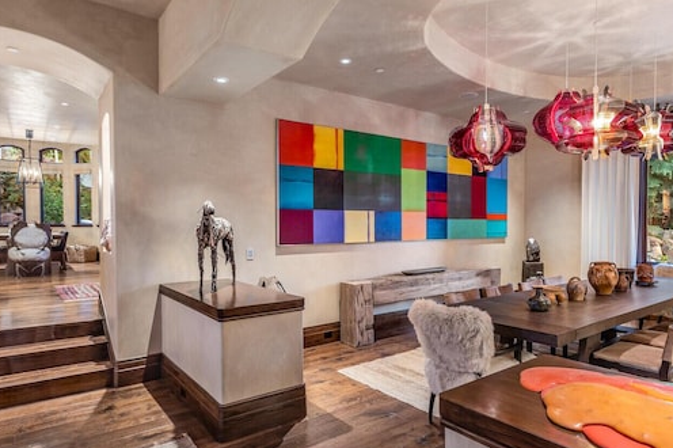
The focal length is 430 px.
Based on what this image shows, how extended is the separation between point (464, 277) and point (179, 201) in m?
3.94

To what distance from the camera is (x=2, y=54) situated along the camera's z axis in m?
3.92

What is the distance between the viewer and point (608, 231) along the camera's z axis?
6524 mm

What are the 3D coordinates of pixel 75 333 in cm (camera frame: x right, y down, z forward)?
(-254, 107, 422)

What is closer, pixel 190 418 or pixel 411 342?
pixel 190 418

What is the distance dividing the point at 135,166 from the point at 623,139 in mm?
4082

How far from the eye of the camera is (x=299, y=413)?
3.22 metres

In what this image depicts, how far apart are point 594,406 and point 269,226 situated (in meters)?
4.00

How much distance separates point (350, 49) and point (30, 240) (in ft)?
23.3

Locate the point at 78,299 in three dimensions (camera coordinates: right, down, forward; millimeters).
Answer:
(-3292, 963, 5531)

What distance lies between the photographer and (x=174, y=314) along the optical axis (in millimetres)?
3756

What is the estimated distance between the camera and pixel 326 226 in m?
5.29

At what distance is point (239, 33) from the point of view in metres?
2.81

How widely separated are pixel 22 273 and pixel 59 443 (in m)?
6.35

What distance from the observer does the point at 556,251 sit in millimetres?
7243

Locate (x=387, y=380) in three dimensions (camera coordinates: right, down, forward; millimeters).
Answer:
(473, 1456, 3998)

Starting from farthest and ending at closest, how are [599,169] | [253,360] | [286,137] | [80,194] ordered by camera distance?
[80,194], [599,169], [286,137], [253,360]

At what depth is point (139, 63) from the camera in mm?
3949

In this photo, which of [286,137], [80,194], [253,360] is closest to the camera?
[253,360]

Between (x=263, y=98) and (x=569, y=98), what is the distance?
9.86 feet

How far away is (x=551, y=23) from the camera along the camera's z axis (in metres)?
4.17

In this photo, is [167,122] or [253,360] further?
[167,122]

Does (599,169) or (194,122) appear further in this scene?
(599,169)
